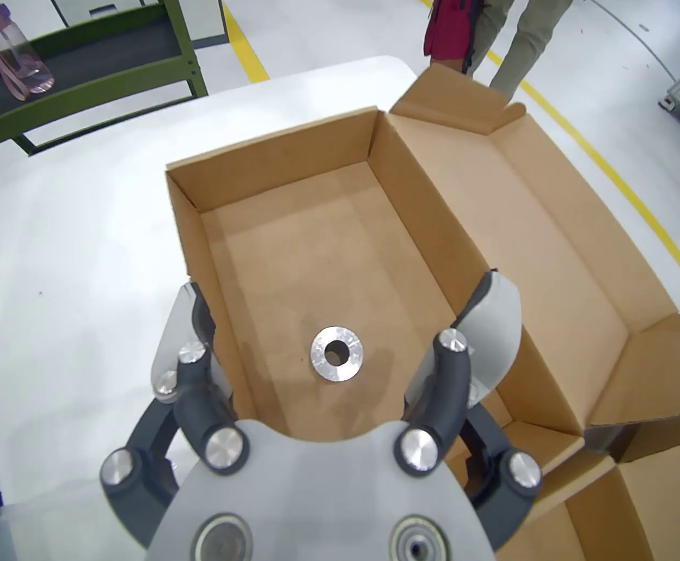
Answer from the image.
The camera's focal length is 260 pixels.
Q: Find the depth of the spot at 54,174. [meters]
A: 0.282 m
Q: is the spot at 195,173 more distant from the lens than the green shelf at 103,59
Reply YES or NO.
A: NO
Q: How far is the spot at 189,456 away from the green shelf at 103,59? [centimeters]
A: 98.9 cm
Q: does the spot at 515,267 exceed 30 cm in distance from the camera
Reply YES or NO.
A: NO
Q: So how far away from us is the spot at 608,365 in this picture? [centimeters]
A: 21.2 cm
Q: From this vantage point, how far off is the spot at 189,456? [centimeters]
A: 20.6 cm
